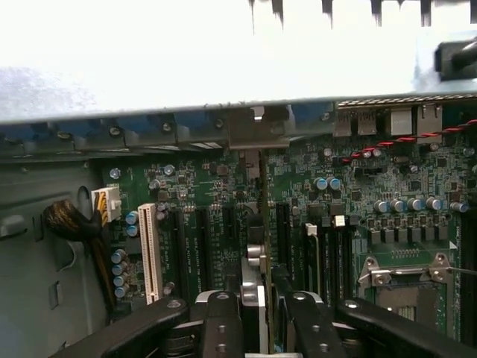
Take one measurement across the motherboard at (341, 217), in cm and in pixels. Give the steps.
Physical size ≈ 26.7 cm
Edges: (121, 197), (461, 228)
Size in the image = sqrt((461 - 121)^2 + (228 - 197)^2) = 341 px
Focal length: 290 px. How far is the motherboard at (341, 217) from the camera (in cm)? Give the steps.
Depth = focal length * physical size / size in the image = 290 * 26.7 / 341 = 22.7 cm
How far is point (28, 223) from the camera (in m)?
0.154
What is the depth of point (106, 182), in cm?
22.5
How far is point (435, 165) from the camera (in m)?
0.224
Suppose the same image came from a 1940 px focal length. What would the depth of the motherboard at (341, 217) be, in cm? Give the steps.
Depth = focal length * physical size / size in the image = 1940 * 26.7 / 341 = 151.9 cm
